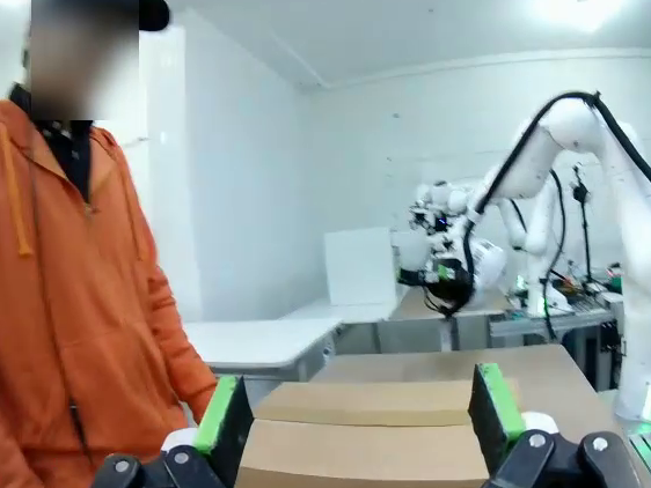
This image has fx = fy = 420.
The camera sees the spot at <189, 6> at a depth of 182 cm.
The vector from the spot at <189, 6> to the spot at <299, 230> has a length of 170 cm.
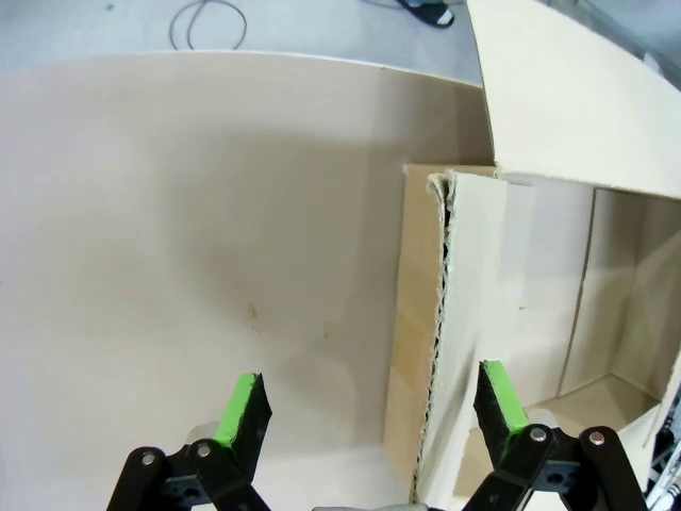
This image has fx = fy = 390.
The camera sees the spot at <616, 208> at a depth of 35 cm.
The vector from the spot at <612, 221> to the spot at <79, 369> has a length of 52 cm.
